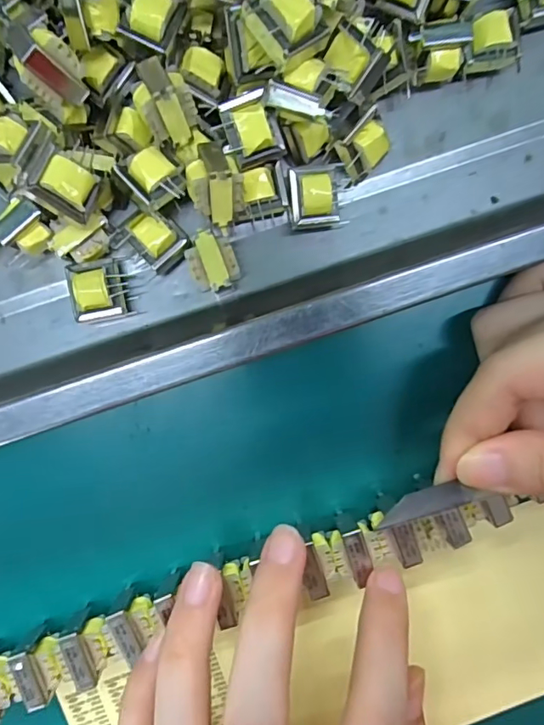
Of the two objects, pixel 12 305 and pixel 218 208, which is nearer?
pixel 218 208

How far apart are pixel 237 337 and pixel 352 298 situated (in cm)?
4.1

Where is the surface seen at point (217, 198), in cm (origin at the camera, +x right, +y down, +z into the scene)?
(-1.7, -5.1, 15.4)

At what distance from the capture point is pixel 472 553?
191 mm

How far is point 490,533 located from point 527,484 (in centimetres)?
5.7

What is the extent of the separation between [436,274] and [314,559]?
0.106m

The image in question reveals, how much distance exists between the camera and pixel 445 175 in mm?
182

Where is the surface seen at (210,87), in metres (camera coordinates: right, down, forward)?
(-0.020, -0.089, 0.160)

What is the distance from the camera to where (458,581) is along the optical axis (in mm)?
193

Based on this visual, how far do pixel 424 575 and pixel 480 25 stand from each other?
19.4 centimetres

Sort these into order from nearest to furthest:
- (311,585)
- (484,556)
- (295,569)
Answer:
(295,569) < (311,585) < (484,556)

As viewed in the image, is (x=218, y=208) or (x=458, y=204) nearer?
(x=218, y=208)

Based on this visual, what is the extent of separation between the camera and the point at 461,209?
18.3cm

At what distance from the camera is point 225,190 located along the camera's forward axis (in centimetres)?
15.2

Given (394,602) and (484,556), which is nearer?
(394,602)

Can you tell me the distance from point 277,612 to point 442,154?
163mm

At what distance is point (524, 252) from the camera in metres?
0.166

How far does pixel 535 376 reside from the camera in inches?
5.35

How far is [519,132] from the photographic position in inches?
7.14

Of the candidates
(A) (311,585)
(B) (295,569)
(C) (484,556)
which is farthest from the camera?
(C) (484,556)

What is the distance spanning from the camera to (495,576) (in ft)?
0.637

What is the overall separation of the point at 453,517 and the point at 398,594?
3.3cm

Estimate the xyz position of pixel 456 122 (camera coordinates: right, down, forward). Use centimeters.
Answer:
(6.7, -8.7, 18.1)
